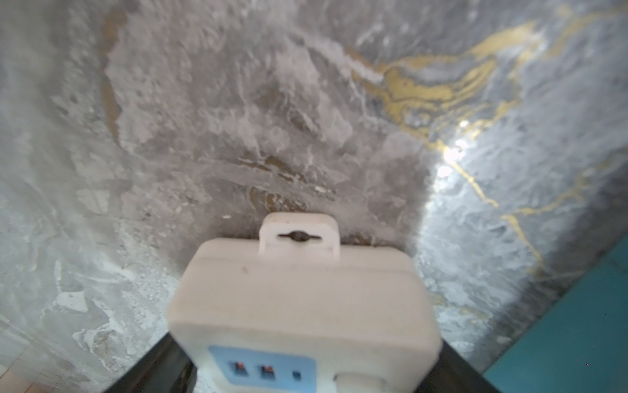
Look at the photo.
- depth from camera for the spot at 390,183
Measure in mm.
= 64
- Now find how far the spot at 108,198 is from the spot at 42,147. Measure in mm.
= 24
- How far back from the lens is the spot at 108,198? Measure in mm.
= 84
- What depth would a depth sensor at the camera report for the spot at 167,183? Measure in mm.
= 76
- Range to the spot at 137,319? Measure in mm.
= 145
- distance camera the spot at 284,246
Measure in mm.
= 72
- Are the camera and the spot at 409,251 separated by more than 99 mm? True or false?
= false
